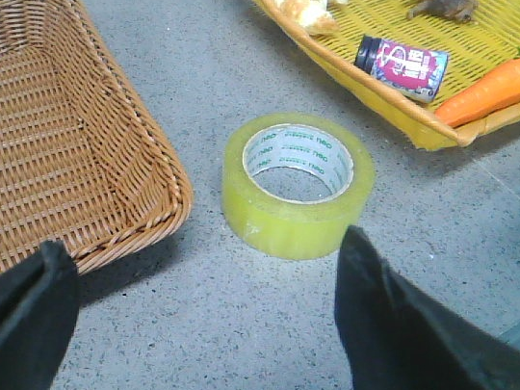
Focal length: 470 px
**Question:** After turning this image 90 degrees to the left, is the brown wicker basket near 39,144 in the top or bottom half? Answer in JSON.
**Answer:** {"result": "bottom"}

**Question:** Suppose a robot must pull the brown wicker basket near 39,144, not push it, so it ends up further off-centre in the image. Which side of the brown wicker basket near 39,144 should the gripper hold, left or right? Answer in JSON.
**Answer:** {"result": "left"}

